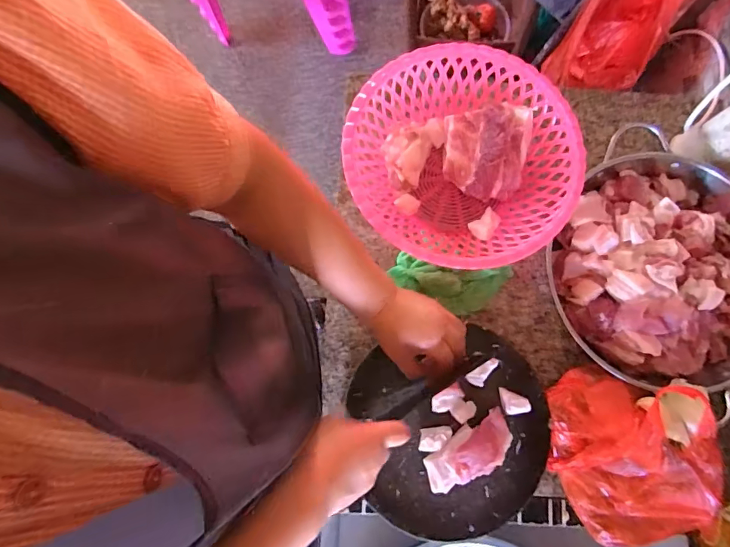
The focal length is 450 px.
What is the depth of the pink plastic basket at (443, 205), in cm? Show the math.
Edges: (341, 155), (585, 155)
True size ≈ 33.3 cm
Apparent size = 585 - 341 = 244 px
Depth = focal length × true size / apparent size = 450 × 33.3 / 244 = 61.4 cm
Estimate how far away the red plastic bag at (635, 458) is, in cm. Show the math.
Edges: (612, 376), (612, 546)
True size ≈ 20.5 cm
Apparent size = 546 - 376 = 170 px
Depth = focal length × true size / apparent size = 450 × 20.5 / 170 = 54.3 cm
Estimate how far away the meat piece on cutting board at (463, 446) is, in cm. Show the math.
Edges: (428, 477), (510, 431)
True size ≈ 11.4 cm
Apparent size = √((510 - 428)² + (477 - 431)²) = 94 px
Depth = focal length × true size / apparent size = 450 × 11.4 / 94 = 54.6 cm
